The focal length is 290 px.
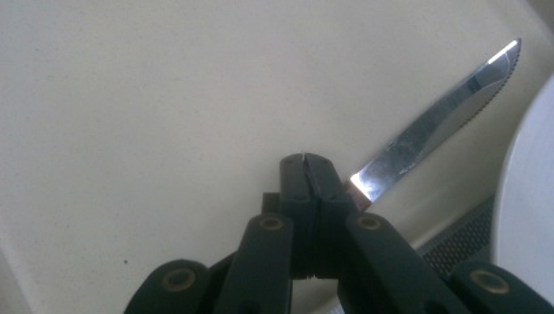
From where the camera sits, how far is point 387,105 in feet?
0.42

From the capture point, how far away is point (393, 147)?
126 millimetres

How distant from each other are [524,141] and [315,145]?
0.240 ft

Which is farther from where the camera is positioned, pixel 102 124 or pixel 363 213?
pixel 102 124

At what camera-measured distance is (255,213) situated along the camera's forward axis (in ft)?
0.39

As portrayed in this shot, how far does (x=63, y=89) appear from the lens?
12.5cm

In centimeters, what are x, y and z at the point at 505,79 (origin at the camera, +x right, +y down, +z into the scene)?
(10.8, -3.7, 13.3)

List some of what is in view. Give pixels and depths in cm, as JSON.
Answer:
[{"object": "knife", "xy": [433, 128], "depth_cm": 12.9}]

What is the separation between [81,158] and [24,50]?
2.23 inches

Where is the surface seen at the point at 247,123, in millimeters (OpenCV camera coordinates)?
(-13, -15, 127)

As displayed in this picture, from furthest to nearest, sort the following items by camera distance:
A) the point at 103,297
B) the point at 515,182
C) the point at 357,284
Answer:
the point at 103,297 → the point at 515,182 → the point at 357,284

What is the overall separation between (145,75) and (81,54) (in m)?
0.03

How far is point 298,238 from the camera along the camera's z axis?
0.252ft

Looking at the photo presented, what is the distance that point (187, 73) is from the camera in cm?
12.8

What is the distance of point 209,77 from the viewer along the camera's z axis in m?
0.13

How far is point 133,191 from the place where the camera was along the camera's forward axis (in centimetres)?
12.2

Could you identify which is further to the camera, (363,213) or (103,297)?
(103,297)

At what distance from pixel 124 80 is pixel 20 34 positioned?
52 mm
